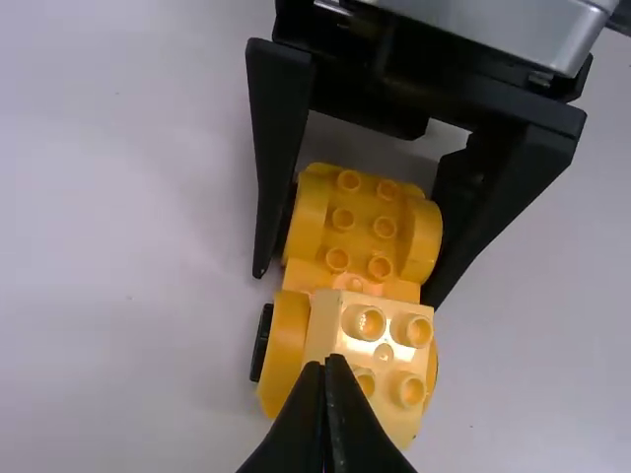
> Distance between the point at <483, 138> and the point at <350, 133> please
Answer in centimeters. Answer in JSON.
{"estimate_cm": 6.5}
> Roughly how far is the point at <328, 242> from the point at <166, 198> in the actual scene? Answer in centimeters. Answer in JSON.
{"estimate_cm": 7.0}
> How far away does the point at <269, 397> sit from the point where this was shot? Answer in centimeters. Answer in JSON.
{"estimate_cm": 12.1}
